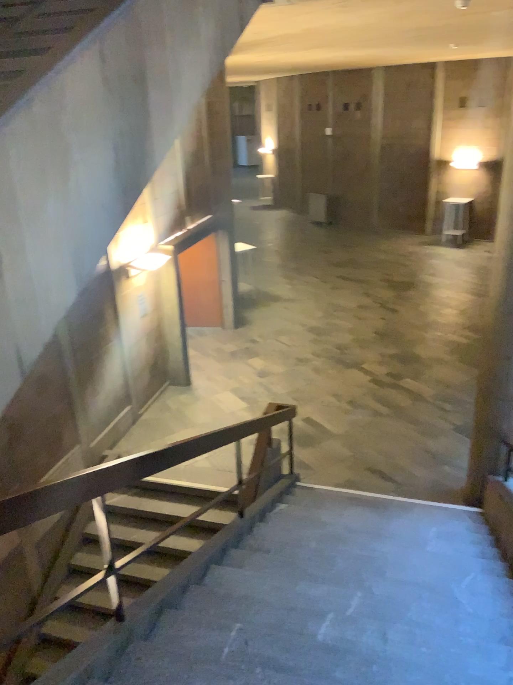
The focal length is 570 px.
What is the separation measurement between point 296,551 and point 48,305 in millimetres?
2615

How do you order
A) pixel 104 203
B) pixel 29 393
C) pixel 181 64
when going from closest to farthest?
pixel 29 393 → pixel 104 203 → pixel 181 64

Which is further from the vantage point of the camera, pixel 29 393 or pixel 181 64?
pixel 181 64

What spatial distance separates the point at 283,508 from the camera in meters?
4.91

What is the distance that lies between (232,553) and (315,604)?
832 mm

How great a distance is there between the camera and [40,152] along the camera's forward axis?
83.0 inches

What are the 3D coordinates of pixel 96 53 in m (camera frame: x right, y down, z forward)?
(-0.68, -1.21, 2.44)

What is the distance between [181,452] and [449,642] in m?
1.63

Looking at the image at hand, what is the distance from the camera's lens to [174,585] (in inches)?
121

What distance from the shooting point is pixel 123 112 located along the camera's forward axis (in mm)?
2732

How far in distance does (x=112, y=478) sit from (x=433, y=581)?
2330 mm

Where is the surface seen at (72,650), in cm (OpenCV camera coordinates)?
(-74, 127, 229)

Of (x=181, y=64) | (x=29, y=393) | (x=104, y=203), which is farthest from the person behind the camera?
(x=181, y=64)

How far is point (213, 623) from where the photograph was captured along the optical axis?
2.86 metres

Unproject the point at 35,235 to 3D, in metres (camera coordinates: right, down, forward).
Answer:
(-0.82, -0.37, 2.11)

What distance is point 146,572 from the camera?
3.03 metres

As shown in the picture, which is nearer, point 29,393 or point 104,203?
point 29,393

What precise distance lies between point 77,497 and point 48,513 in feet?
0.61

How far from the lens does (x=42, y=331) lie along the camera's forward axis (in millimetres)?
2182

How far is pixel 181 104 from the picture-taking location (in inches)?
128

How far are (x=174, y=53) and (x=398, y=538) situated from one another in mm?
3753

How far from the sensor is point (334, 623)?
293 centimetres
